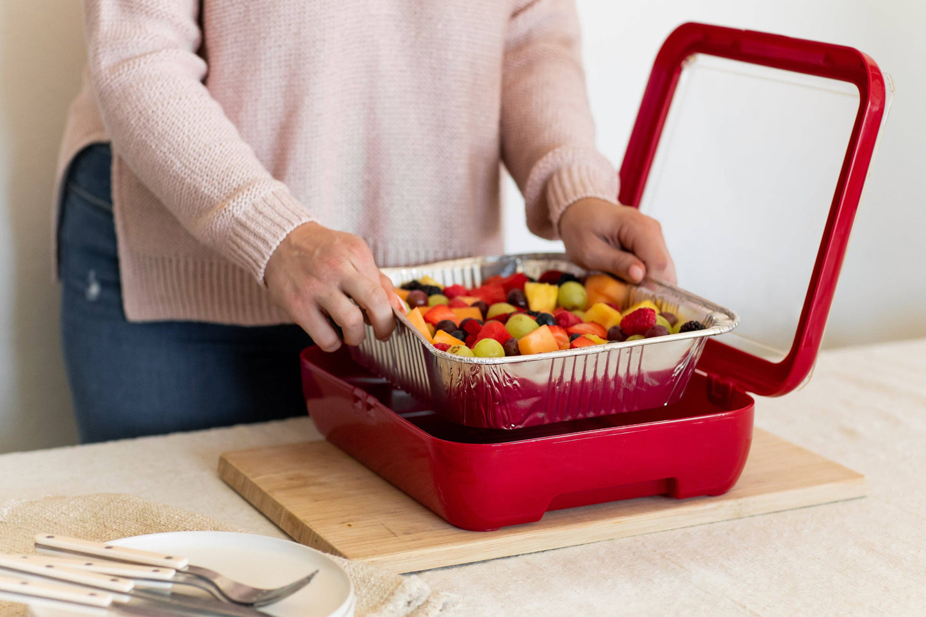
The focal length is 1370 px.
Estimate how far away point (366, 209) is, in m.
1.551
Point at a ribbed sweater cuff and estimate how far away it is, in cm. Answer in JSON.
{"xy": [264, 229], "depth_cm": 123.3}
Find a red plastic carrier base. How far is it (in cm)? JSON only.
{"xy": [528, 455], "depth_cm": 109.4}
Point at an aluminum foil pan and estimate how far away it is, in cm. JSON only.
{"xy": [542, 372], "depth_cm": 109.1}
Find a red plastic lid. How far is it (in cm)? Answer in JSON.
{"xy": [755, 184], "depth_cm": 139.8}
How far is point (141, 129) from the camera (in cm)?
131.5
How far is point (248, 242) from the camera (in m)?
1.245
